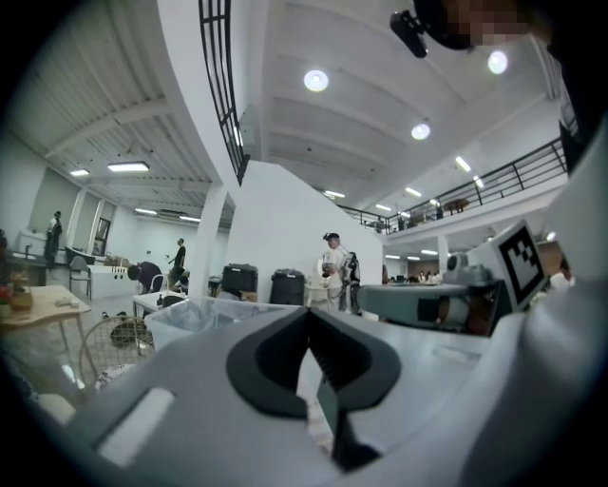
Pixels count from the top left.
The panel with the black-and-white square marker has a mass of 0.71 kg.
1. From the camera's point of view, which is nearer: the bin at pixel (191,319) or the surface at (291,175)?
the bin at pixel (191,319)
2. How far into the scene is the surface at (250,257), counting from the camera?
2.94 metres
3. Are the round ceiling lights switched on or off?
Switched on
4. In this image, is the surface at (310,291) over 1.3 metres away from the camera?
yep
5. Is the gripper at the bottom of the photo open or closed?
Nearly closed, with the tips together
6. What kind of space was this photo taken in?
A large indoor hall with a balcony
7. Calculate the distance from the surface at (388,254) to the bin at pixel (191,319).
8.94 metres
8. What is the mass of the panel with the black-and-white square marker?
The panel with the marker has a mass of 0.71 kg.
